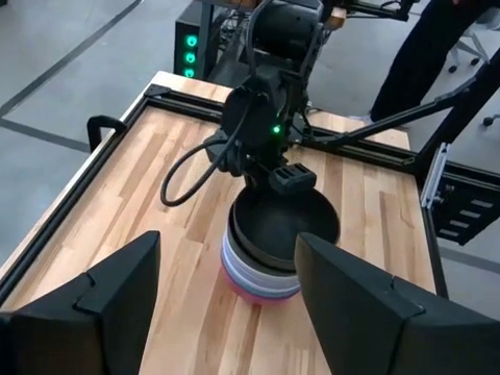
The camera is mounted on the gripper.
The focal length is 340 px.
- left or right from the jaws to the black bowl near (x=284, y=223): right
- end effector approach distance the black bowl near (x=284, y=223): 0.333 meters
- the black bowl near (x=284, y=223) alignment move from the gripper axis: right 0.103 meters; down 0.150 meters
